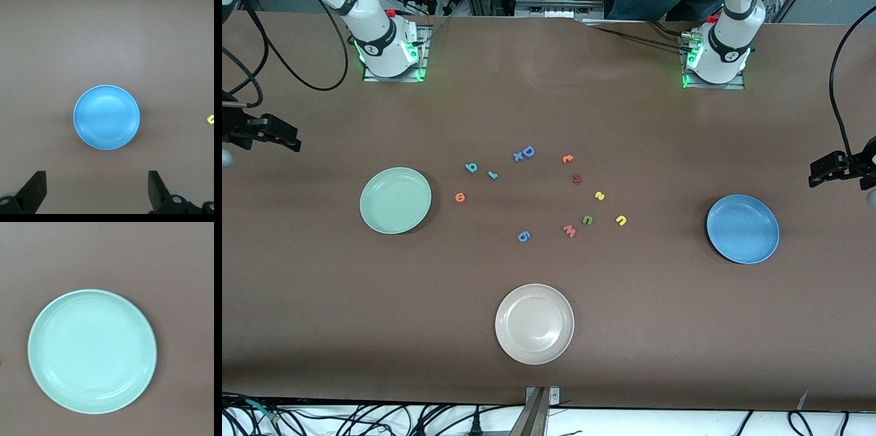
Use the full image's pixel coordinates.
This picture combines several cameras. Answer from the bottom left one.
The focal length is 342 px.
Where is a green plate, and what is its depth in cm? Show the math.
Pixel: (93, 352)
Edge pixels: (27, 351), (157, 351)
Size in pixels = 157 - 27 = 130 px
Physical size: about 20.1 cm
Depth = focal length * physical size / size in pixels = 342 * 20.1 / 130 = 52.9 cm
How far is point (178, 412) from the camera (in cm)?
57.2
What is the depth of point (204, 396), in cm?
56.4
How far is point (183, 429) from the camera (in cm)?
57.9
